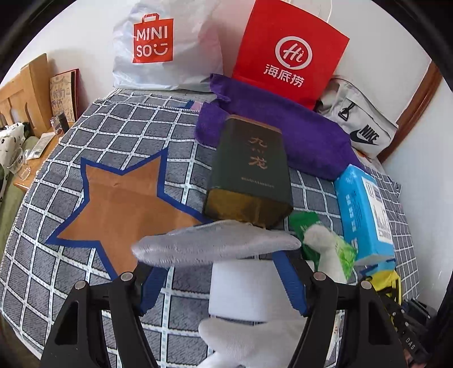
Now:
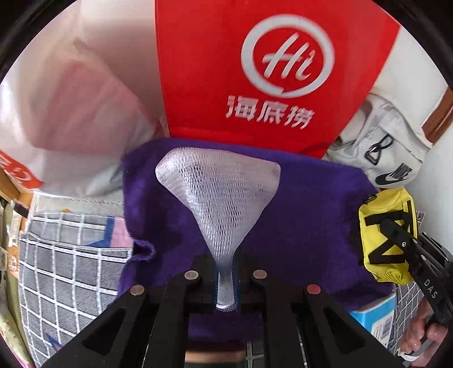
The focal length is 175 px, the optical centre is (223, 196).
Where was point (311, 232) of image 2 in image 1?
[305, 136]
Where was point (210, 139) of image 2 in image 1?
[252, 84]
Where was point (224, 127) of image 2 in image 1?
[262, 79]
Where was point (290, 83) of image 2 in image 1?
[293, 63]
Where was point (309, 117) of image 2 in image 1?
[302, 81]
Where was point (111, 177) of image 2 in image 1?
[201, 81]
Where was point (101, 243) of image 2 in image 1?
[183, 107]
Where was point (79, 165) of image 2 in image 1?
[196, 63]
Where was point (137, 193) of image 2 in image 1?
[219, 87]
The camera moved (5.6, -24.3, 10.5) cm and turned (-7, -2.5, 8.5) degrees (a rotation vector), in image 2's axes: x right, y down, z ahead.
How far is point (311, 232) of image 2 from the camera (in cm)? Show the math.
In image 1: (305, 136)
Lens distortion: too large to triangulate
Depth ≈ 20.3 cm
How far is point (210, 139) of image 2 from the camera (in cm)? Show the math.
In image 1: (252, 84)
Lens distortion: too large to triangulate
Depth ≈ 20.3 cm
